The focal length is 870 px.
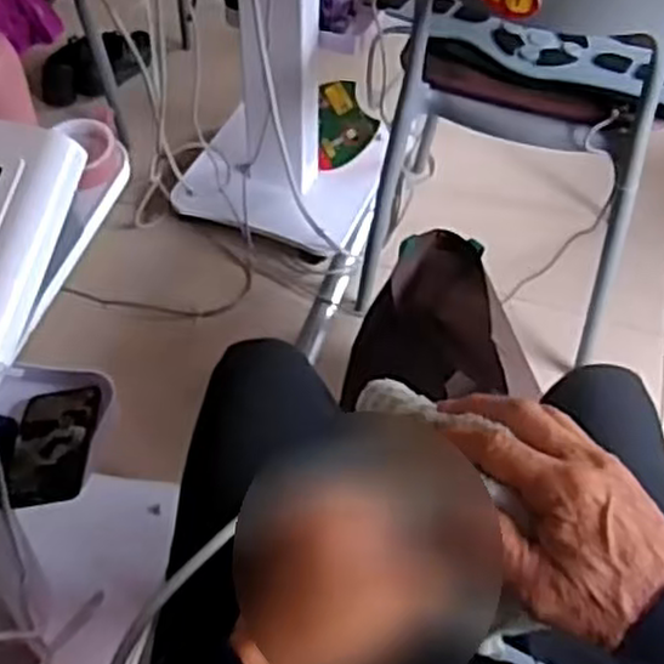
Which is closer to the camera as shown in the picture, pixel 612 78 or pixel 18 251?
pixel 18 251

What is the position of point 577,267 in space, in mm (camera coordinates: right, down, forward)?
(381, -102, 1324)

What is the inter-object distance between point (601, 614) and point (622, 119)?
872mm

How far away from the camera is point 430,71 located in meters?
1.221

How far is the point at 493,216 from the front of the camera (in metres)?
1.685

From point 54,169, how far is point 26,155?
0.066 feet

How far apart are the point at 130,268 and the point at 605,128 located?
2.760 feet

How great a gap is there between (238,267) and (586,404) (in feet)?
2.832

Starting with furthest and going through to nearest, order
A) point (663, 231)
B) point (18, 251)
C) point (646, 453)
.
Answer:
point (663, 231), point (646, 453), point (18, 251)

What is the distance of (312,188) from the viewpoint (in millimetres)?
1587

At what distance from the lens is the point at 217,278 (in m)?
1.538

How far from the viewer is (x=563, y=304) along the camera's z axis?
1.374 meters

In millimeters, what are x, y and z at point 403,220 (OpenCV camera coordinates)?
(136, -213, 1613)

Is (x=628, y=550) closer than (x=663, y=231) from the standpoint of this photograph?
Yes

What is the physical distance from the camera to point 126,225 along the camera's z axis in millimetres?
1564

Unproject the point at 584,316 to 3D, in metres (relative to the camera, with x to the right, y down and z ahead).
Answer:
(0.398, -0.027, 1.351)

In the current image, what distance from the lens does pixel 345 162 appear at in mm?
1614

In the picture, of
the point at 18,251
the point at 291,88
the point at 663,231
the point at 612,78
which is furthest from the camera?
the point at 663,231

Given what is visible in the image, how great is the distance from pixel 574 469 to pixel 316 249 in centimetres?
112.9

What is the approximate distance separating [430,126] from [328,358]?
50.9cm

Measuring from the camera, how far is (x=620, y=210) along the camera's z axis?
1.180 meters

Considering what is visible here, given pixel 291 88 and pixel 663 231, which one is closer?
pixel 291 88

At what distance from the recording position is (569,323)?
1.372 m
